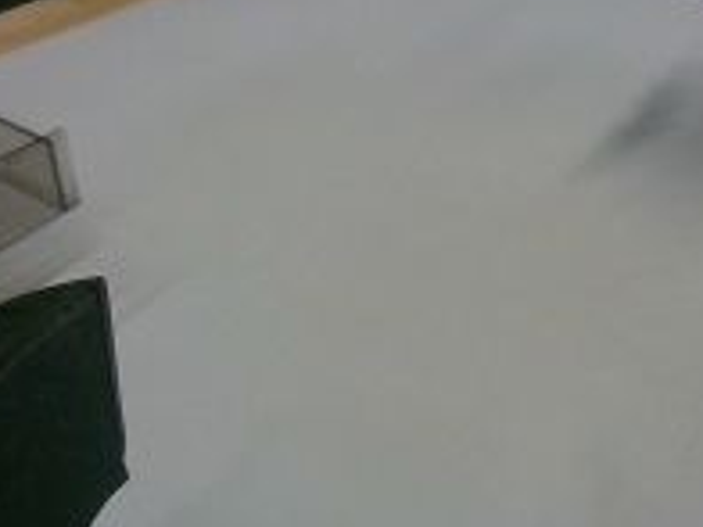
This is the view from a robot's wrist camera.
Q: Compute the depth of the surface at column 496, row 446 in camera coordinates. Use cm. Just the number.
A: 24.3
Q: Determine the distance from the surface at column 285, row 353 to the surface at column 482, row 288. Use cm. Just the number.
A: 8.2
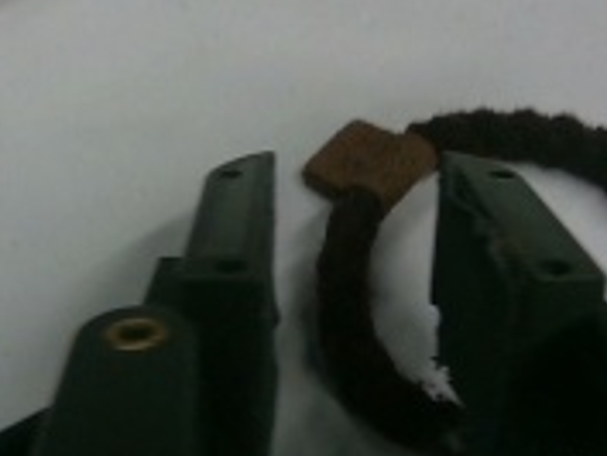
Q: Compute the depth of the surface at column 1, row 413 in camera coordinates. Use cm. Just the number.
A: 11.2
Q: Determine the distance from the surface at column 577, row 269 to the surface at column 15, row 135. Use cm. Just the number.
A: 9.9
